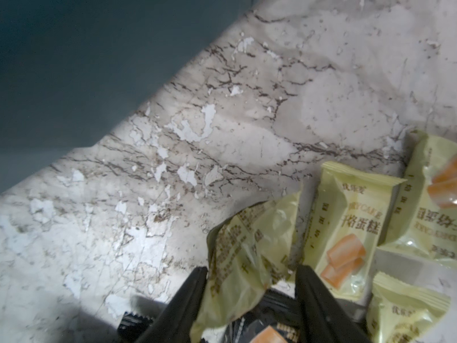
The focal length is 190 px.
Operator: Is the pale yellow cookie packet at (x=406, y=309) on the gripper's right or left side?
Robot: Right
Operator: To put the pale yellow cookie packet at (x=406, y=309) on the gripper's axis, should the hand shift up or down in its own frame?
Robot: Down
